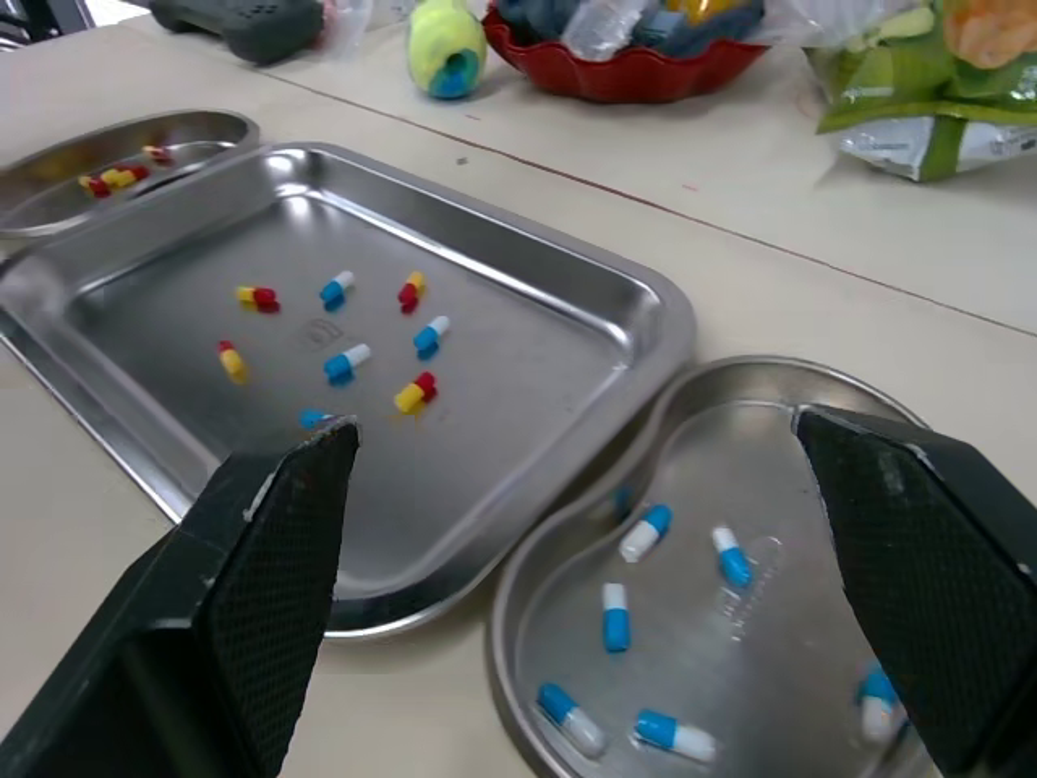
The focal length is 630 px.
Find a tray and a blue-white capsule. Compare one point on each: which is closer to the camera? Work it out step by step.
Tray: pixel (567, 336), depth ≈ 29.1 cm
Blue-white capsule: pixel (613, 592), depth ≈ 19.5 cm
Compare the depths: 19.5 < 29.1
Answer: blue-white capsule
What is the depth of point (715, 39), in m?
0.431
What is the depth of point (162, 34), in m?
0.666
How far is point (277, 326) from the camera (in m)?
0.306
